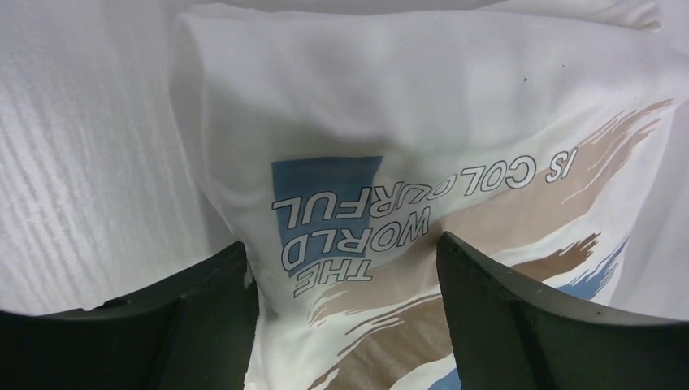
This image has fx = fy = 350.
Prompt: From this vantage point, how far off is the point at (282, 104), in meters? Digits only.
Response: 0.101

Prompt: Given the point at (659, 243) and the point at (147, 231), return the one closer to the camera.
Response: point at (147, 231)

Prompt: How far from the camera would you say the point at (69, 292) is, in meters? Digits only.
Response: 0.132

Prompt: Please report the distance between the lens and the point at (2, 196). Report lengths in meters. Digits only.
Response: 0.112

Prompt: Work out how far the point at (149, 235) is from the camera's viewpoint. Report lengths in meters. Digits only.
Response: 0.135

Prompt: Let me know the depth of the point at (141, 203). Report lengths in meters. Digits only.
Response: 0.129

